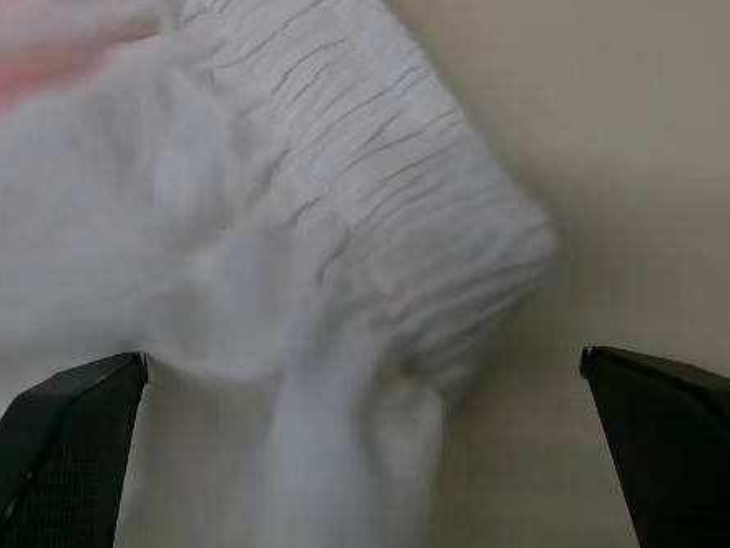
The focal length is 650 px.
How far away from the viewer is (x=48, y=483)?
0.062 m

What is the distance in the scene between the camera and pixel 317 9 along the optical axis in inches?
4.07

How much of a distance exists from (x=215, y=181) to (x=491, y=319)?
0.046m

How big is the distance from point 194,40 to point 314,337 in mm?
54

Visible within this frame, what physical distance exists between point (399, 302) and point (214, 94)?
1.80 inches

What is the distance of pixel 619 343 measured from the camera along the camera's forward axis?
10.3cm

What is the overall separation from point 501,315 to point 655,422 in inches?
0.92

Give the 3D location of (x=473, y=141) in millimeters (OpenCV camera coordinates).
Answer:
(15, -19, 97)

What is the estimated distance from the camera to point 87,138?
99 millimetres

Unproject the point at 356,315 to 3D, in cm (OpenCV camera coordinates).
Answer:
(-0.1, 0.6, 9.0)

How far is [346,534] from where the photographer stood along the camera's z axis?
0.079 m

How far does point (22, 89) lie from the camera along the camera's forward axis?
103 millimetres

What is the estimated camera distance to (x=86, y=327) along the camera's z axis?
9.3cm

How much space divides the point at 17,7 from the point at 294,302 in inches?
2.79

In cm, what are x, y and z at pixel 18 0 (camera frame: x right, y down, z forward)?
(-5.9, -4.6, 10.6)

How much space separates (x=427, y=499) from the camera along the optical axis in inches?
3.29

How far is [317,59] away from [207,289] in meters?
0.040

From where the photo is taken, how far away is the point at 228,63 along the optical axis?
104 mm
